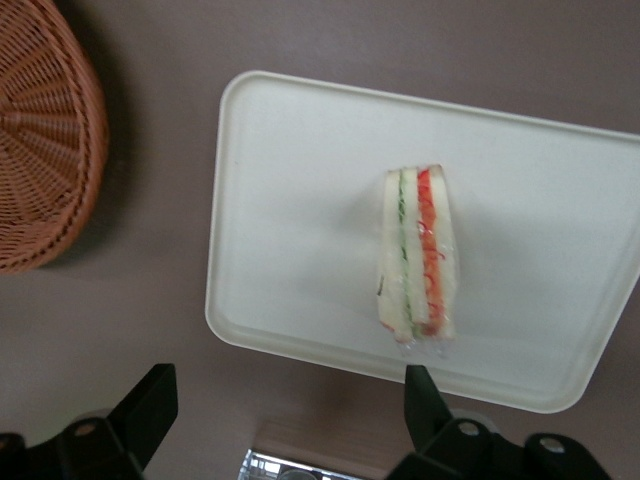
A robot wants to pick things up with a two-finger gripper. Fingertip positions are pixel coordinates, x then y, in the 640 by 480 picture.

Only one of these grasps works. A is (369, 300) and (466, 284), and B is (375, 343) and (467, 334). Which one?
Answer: A

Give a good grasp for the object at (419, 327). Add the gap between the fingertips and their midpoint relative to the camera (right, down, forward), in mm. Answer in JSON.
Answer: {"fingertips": [[369, 258], [471, 264]], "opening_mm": 90, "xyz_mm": [87, 14, 350]}

